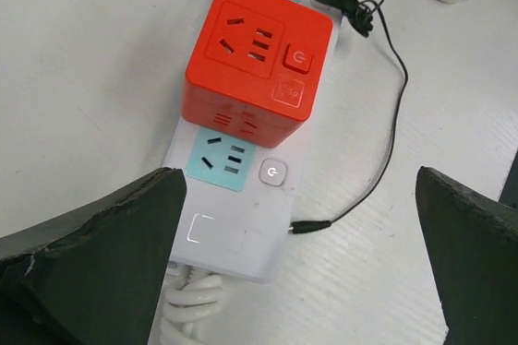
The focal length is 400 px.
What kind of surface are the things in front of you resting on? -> A pale, whitish flat surface
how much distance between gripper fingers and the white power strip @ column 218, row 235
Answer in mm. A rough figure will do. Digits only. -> 88
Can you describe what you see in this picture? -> A red cube-shaped power socket sits on a white rectangular power strip with a light blue outlet panel, with a black cable beside it and dark gripper fingers on either side.
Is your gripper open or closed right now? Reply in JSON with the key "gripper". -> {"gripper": "open"}
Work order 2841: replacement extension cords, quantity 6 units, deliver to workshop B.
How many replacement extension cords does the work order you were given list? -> 6 units
